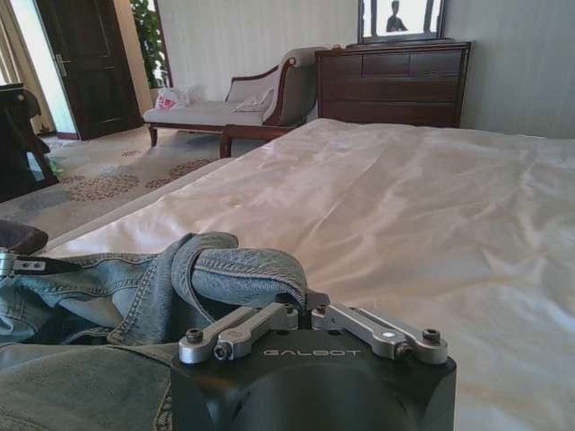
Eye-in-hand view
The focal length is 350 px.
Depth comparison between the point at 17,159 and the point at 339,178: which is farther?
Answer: point at 17,159
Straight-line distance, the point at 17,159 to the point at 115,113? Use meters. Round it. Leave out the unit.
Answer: 2.1
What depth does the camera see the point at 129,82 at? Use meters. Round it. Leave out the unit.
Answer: 4.8
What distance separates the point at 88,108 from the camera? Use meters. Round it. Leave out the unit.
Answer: 4.4
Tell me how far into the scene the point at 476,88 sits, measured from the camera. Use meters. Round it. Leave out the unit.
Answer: 3.0
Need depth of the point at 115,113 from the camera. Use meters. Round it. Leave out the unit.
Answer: 4.7
